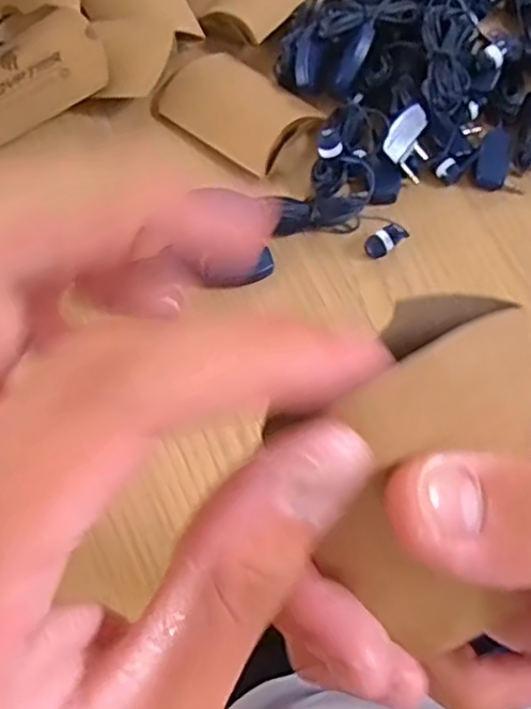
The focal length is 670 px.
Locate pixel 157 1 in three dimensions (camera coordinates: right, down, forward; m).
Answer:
(-0.064, -0.209, 0.411)

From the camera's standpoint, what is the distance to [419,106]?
0.367 meters

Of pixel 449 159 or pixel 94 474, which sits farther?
pixel 449 159

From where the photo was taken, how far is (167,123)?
1.297 ft

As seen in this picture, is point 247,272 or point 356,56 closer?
point 247,272

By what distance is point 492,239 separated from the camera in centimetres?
36.0

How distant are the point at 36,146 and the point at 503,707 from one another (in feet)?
1.187

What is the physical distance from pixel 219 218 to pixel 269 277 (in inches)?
1.70

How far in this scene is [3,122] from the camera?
382 millimetres

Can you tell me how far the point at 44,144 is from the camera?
0.391 metres

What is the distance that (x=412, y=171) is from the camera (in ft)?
1.226

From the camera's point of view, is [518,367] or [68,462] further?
[518,367]

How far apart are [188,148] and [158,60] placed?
0.172 ft

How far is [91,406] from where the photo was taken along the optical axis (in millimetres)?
90

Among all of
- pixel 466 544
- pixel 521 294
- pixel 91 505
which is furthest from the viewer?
pixel 521 294

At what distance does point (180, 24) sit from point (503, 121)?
199 mm

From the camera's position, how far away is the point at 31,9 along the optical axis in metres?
0.391

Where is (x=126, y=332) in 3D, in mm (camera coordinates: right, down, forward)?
(-19, -3, 93)

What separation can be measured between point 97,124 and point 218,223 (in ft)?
0.339

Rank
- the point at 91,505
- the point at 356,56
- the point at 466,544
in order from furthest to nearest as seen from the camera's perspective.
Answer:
the point at 356,56, the point at 466,544, the point at 91,505

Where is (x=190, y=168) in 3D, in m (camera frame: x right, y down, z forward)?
(-0.042, -0.103, 0.379)

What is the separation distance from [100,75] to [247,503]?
338mm

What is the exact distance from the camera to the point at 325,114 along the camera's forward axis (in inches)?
15.29
